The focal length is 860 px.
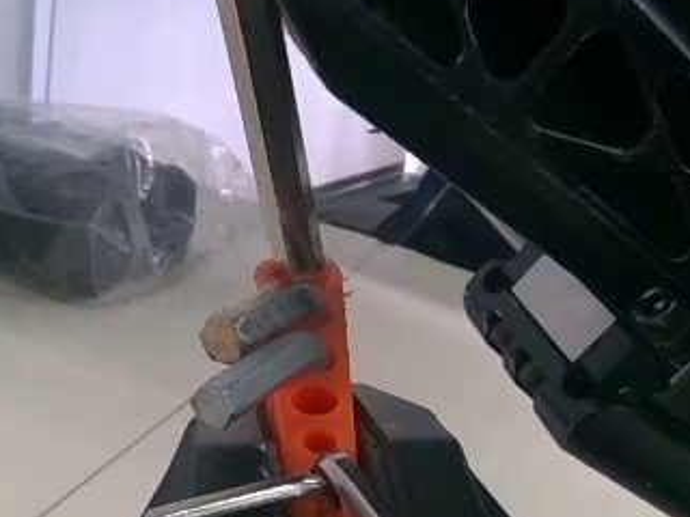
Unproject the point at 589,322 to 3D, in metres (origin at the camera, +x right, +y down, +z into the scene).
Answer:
(0.028, 0.008, 0.102)

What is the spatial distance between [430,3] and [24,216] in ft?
1.513

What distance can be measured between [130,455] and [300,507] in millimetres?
326

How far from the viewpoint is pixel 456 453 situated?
0.078m

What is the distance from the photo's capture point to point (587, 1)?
71mm

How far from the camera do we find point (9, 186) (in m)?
0.490

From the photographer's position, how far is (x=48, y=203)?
483 mm

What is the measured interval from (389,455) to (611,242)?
2.9 centimetres

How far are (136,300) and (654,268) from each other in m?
0.472

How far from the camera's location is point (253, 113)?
76mm

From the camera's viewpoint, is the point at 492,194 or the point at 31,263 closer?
the point at 492,194

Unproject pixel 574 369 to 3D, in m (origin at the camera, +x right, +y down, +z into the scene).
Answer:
(0.026, 0.013, 0.103)

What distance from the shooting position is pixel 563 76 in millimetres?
74

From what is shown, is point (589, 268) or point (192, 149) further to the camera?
point (192, 149)

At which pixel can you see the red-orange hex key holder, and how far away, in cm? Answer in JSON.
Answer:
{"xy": [305, 418], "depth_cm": 7.9}

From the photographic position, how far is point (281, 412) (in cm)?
7.9

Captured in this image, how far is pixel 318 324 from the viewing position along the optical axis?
8.4 cm

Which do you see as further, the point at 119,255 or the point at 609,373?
the point at 119,255
